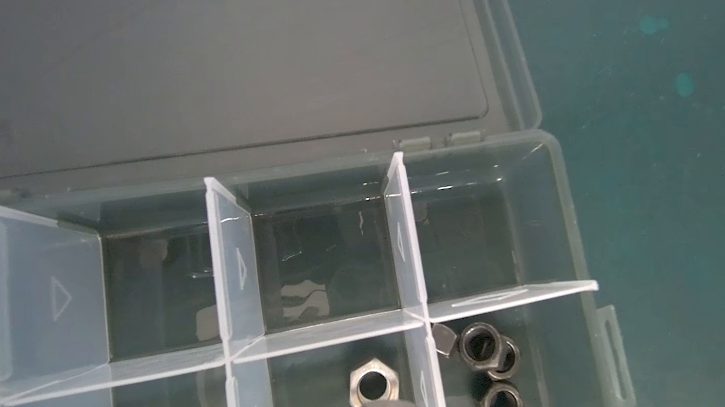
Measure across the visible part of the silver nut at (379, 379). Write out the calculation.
True size ≈ 2.3 cm
Edges: (350, 387), (397, 375)
Size in the image = √((397 − 350)² + (387 − 375)²) = 49 px
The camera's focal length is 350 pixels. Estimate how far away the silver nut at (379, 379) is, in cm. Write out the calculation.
Depth = focal length × true size ÷ size in the image = 350 × 2.3 ÷ 49 = 16.4 cm
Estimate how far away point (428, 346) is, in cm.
12.8
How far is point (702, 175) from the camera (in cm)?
21.1
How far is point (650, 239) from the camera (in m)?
0.203
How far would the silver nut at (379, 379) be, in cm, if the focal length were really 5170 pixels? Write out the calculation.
Depth = focal length × true size ÷ size in the image = 5170 × 2.3 ÷ 49 = 242.7 cm
